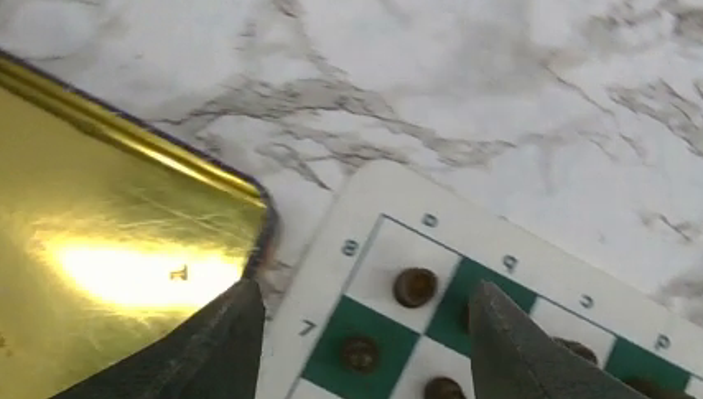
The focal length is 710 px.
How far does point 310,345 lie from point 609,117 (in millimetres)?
164

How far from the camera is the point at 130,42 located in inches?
12.10

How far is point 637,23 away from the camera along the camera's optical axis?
0.318 meters

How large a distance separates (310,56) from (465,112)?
0.233 feet

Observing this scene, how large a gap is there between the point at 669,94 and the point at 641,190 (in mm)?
47

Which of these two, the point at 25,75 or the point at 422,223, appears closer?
the point at 25,75

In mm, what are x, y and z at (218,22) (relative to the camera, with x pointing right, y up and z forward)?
(-57, 76, 310)

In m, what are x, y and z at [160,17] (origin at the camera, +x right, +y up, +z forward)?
(-0.081, 0.077, 0.310)

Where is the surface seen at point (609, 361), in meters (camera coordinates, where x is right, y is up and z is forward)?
(0.109, -0.068, 0.292)

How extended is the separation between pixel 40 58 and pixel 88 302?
0.104 meters

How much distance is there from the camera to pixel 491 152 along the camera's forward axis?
306mm

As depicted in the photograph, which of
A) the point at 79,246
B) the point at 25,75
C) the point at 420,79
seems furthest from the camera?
the point at 420,79

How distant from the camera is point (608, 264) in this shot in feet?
0.985

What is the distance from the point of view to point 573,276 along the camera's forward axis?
0.297 metres

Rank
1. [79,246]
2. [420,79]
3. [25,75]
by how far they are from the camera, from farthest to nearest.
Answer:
[420,79] > [79,246] > [25,75]

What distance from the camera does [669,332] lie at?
0.968 ft

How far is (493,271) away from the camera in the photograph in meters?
0.296

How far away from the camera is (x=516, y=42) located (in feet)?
1.032

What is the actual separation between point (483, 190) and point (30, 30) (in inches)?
7.94

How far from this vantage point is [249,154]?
0.993ft

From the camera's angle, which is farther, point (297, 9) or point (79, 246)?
point (297, 9)

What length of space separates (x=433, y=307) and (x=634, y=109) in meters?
0.127
